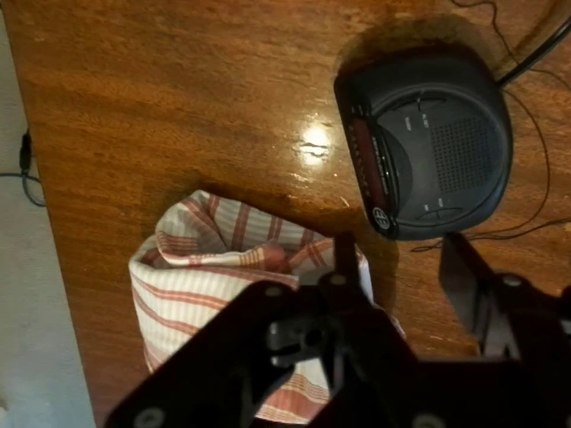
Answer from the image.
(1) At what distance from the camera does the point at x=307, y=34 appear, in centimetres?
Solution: approx. 30.1 centimetres
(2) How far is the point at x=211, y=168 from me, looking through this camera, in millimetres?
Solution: approx. 368 millimetres
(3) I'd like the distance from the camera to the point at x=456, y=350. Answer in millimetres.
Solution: approx. 418 millimetres
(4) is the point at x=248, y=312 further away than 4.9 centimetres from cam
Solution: yes
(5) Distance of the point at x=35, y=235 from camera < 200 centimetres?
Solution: yes
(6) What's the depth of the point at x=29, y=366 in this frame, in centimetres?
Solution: approx. 190.3 centimetres
